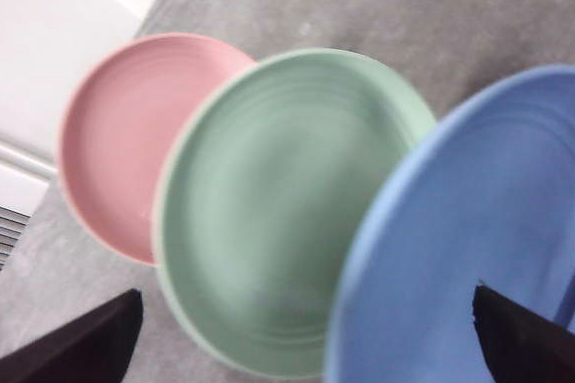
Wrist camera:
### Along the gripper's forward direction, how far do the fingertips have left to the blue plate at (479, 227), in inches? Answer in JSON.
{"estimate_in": 2.4}

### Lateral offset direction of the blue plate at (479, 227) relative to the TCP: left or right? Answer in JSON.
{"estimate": "right"}

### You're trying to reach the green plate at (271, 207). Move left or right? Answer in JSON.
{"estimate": "left"}

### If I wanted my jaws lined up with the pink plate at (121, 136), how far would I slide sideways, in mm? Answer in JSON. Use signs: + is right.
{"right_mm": -159}

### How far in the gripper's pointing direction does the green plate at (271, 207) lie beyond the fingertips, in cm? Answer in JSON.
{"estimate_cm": 14.9}

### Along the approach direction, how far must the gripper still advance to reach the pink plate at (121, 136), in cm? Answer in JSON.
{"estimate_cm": 27.2}

